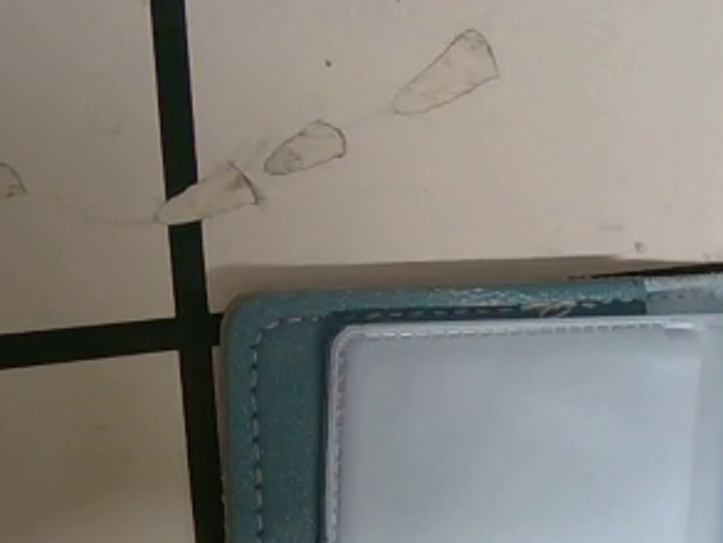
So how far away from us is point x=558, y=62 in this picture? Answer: Approximately 13.1 centimetres.
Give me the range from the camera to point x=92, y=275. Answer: Approximately 11.4 centimetres.
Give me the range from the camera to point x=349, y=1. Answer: Approximately 12.1 centimetres.
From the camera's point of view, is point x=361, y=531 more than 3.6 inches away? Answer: Yes.
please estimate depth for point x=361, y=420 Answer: Approximately 12.4 centimetres.
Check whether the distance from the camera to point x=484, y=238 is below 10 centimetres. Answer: No.
